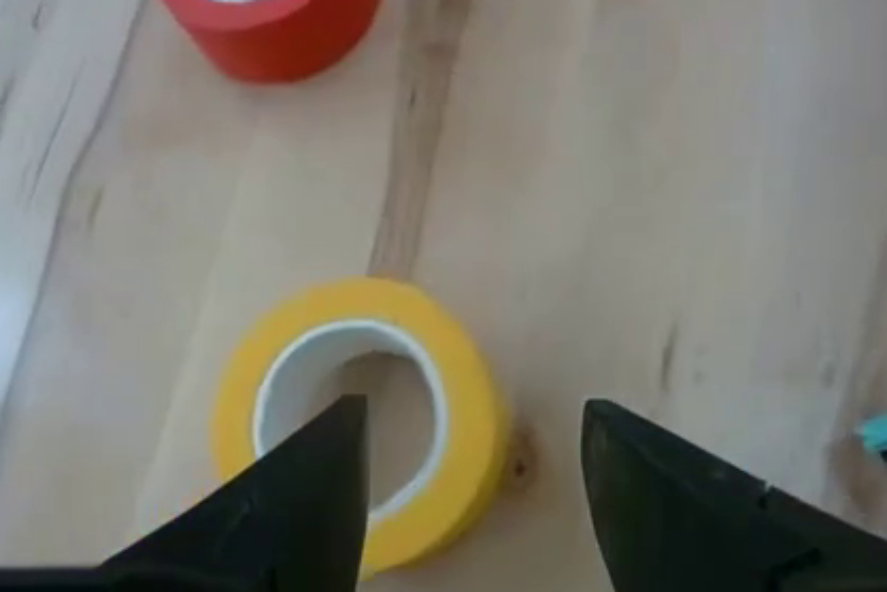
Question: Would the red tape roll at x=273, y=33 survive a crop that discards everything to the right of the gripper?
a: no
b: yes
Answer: b: yes

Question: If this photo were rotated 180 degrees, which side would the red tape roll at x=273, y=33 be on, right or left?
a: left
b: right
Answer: b: right

